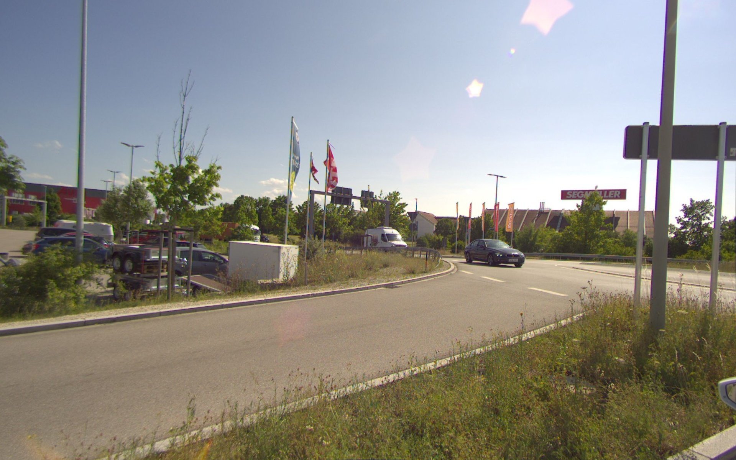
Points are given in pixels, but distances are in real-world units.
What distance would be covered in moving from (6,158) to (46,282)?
8.82 ft

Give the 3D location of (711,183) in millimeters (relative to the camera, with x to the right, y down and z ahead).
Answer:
(4915, -678, 5446)

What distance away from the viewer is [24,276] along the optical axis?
25.4 ft

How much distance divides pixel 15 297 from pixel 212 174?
4547mm

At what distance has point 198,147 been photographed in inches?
394

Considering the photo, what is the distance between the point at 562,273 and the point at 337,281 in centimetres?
926

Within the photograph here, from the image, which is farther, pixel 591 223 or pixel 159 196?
pixel 591 223

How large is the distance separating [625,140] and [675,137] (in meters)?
0.65

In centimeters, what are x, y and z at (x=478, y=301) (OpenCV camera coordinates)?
(237, 145, 834)

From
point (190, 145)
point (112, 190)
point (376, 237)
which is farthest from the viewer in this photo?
point (376, 237)

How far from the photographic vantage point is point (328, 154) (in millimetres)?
23190

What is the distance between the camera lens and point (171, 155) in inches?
377

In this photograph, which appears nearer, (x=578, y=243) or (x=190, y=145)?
(x=190, y=145)

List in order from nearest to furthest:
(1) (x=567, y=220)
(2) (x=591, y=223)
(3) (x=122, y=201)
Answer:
(3) (x=122, y=201), (2) (x=591, y=223), (1) (x=567, y=220)

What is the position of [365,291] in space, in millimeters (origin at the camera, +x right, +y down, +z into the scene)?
(-137, 1355, 9005)

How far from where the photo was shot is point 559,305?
7689 mm

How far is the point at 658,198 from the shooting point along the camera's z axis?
15.6ft

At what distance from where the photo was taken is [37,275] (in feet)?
25.5

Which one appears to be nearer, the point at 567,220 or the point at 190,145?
the point at 190,145

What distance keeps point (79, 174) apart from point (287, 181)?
33.3ft

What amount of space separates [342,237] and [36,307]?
68.4 metres

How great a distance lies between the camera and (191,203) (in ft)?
32.8

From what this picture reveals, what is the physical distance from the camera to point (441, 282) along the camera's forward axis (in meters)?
11.0
